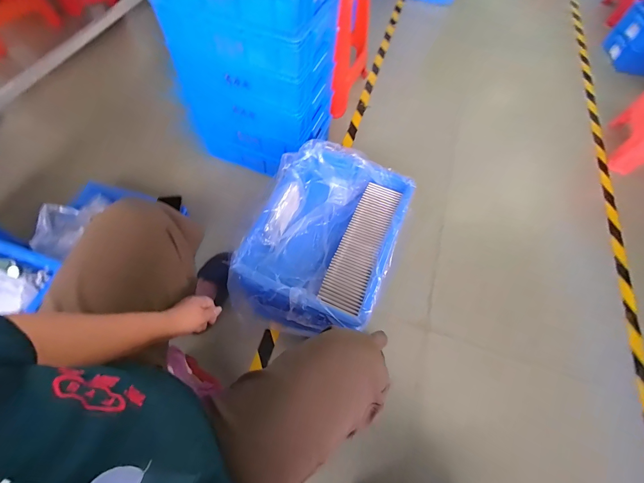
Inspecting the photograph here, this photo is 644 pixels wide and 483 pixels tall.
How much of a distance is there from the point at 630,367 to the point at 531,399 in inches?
12.21

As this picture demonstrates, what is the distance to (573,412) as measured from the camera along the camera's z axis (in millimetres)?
966

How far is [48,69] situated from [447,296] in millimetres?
1948

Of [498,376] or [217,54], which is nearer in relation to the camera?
[217,54]

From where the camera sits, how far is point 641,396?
2.748ft

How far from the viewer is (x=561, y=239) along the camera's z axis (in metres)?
1.178

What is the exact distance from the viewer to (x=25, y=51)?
1465mm

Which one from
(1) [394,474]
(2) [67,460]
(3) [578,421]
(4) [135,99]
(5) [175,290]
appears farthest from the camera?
(4) [135,99]

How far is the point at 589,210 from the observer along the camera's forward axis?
110.7 cm

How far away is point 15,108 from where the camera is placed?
119.2 cm

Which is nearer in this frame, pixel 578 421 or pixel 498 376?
pixel 578 421

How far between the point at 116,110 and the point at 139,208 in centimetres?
127.7

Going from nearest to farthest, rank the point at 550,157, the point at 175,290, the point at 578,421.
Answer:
the point at 175,290, the point at 578,421, the point at 550,157

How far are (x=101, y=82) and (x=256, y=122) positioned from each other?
927 millimetres

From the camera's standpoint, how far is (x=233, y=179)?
1076mm

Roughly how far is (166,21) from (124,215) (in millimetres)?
585

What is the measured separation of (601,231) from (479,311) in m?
0.497

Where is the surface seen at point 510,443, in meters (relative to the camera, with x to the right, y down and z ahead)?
(0.664, 0.709, 1.081)

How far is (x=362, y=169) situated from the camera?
785 mm

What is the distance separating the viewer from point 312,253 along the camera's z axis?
30.85 inches

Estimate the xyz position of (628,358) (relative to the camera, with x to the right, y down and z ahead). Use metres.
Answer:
(0.894, 0.342, 0.898)

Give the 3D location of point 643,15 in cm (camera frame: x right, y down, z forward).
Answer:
(141.8, -99.8, 135.6)

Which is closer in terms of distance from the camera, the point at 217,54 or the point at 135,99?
the point at 217,54
